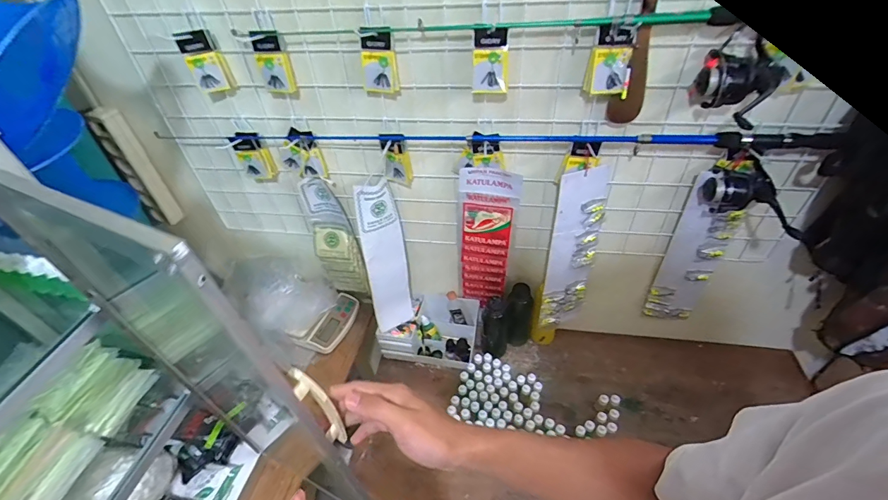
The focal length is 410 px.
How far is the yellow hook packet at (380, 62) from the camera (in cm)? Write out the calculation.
Edges: (372, 29), (380, 93)
Actual size ≈ 10.5 cm
Apparent size = √((380 - 372)² + (93 - 29)²) = 64 px
Distance from the camera = focal length × actual size / apparent size = 410 × 10.5 / 64 = 67.3 cm
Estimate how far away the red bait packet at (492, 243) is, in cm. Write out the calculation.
Edges: (491, 167), (483, 303)
Actual size ≈ 29.0 cm
Apparent size = √((491 - 483)² + (303 - 167)²) = 136 px
Distance from the camera = focal length × actual size / apparent size = 410 × 29.0 / 136 = 87.4 cm
